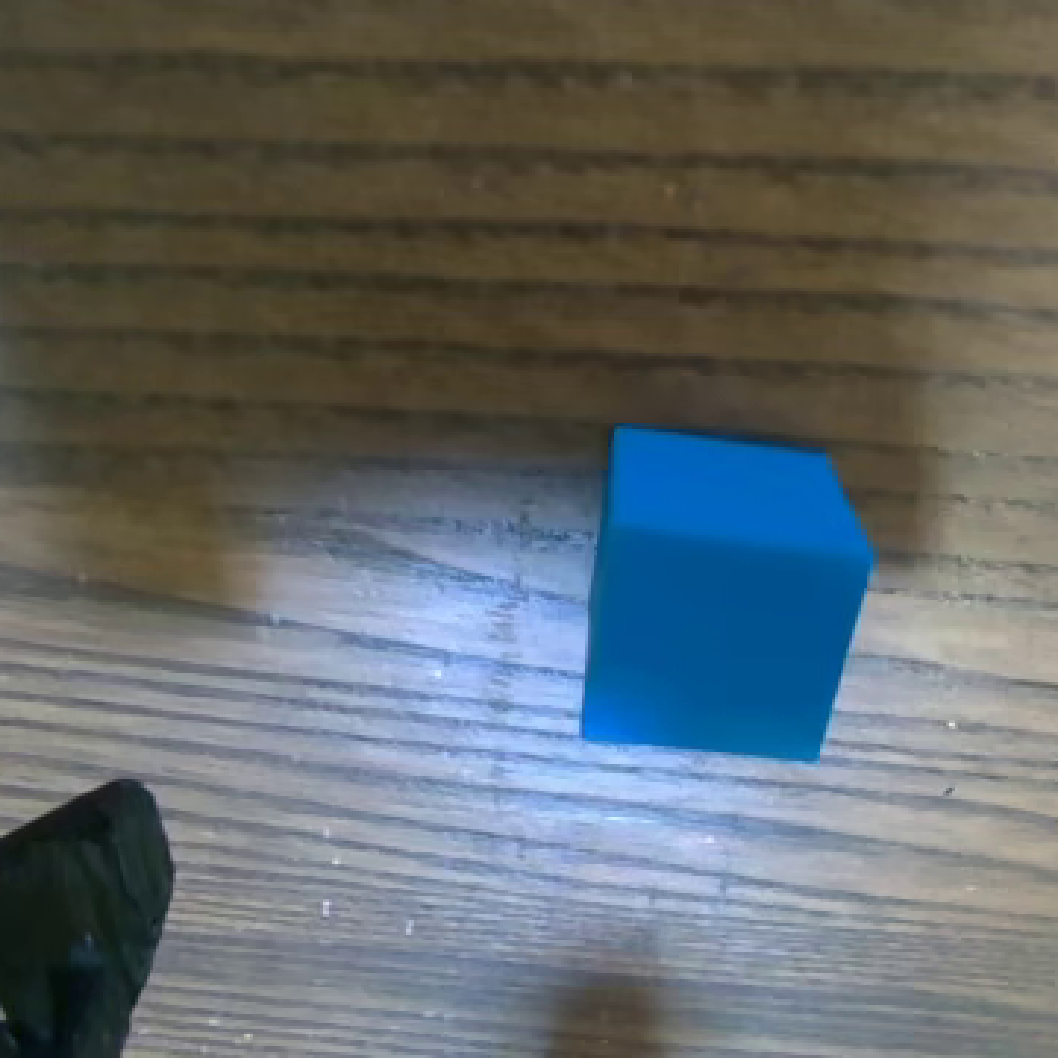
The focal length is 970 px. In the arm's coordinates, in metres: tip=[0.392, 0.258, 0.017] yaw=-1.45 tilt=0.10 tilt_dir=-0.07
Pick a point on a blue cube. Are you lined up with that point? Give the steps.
Blue cube: pixel (718, 589)
Going straight down, the gripper lands at: (629, 668)
Error right in the image ≈ 0.008 m
Error up in the image ≈ 0.025 m
Image right, in the arm's axes = (cos(yaw), sin(yaw)) = (cos(-1.45), sin(-1.45)) = (0.121, -0.993)
Image up, in the arm's axes = (-sin(yaw), cos(yaw)) = (0.993, 0.121)
Move = error right × image right + error up × image up = 0.008 × (0.121, -0.993) + 0.025 × (0.993, 0.121) = (0.026, -0.005) m
Target = tip + move = (0.392, 0.258) + (0.026, -0.005) = (0.418, 0.253) m
Length of the move = √(0.026² + (-0.005)²) = 0.026 m
Lined up (within 0.02 m)? 0.026 ≥ 0.02, so no
